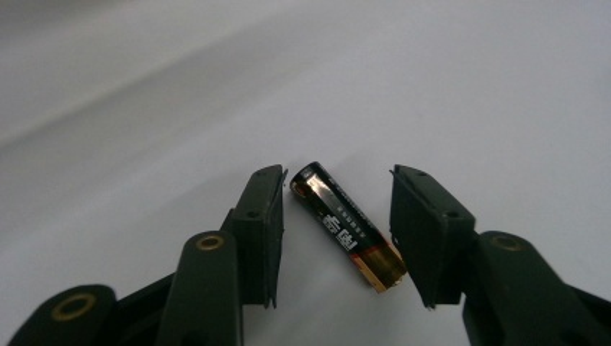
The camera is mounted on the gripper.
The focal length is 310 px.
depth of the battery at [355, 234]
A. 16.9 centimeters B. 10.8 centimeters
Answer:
B
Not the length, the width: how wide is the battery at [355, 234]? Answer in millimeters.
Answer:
14 millimeters.
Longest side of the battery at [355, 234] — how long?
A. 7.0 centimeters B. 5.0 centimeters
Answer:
B
